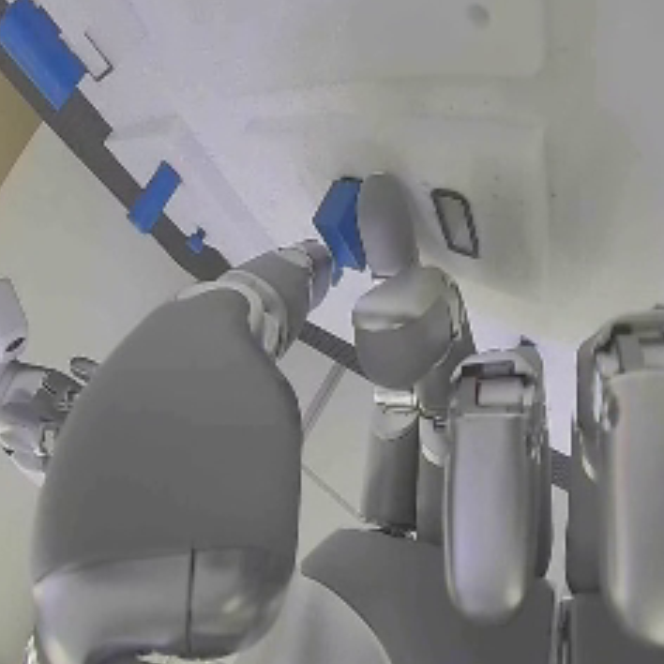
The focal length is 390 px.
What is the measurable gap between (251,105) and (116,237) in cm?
121.4

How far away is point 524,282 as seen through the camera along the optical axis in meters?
0.115

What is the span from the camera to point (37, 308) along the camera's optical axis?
3.245ft

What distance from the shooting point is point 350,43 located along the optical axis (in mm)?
84

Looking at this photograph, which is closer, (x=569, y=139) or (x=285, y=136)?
(x=569, y=139)

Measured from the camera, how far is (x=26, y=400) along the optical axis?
0.855ft

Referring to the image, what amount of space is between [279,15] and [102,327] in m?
1.277

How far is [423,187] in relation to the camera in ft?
0.359

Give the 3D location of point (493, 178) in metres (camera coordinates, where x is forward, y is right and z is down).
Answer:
(0.090, 0.042, -0.032)

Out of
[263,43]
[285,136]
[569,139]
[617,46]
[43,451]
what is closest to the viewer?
[617,46]

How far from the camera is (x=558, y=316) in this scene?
0.397ft

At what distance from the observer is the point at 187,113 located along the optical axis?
0.176 metres

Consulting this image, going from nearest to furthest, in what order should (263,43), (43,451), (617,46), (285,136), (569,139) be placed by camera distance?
(617,46) → (569,139) → (263,43) → (285,136) → (43,451)

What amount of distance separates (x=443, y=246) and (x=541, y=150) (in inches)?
2.02

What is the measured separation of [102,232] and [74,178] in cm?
16.7

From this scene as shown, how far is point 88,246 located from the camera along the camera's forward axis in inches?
42.23

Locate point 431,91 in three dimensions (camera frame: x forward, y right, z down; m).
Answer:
(0.084, 0.024, -0.047)

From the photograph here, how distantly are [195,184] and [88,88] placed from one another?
0.134 meters

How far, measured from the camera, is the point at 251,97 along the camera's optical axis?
5.12 inches

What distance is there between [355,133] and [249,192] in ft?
0.347

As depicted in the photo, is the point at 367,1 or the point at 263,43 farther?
the point at 263,43

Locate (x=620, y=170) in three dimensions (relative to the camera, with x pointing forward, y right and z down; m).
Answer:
(0.066, 0.063, -0.028)

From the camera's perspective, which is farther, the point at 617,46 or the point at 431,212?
the point at 431,212
